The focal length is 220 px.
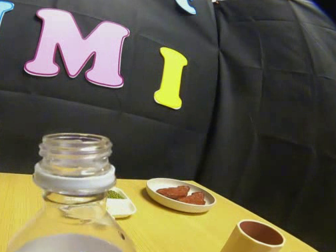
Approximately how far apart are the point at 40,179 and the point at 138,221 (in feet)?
1.188

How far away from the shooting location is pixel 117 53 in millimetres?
757

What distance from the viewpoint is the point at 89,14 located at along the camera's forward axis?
2.231 feet

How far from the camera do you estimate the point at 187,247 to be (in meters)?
0.324

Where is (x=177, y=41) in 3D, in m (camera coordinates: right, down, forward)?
(0.086, -0.451, 0.974)

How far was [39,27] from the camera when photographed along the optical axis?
1.847ft

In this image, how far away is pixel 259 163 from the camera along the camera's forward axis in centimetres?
108.3

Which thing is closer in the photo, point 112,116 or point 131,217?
point 131,217

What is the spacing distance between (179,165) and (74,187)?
965 mm

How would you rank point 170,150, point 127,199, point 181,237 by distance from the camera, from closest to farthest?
point 181,237, point 127,199, point 170,150

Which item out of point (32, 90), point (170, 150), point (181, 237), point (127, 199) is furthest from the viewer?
point (170, 150)

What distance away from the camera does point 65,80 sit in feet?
2.073

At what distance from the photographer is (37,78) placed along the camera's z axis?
0.570 m

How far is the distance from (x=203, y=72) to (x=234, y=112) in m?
0.277

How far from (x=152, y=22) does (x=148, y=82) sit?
13.19 inches

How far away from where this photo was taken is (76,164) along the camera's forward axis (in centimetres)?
7.4

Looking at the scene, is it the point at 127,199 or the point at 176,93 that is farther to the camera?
the point at 176,93

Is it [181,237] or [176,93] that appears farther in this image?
[176,93]

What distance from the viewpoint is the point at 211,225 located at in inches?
17.68

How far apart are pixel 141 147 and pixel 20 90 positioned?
504mm

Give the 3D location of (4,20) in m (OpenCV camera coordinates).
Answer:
(-0.440, -0.427, 0.481)

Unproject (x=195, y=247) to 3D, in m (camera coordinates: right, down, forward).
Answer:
(0.068, 0.228, 0.329)

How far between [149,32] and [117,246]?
0.939 meters
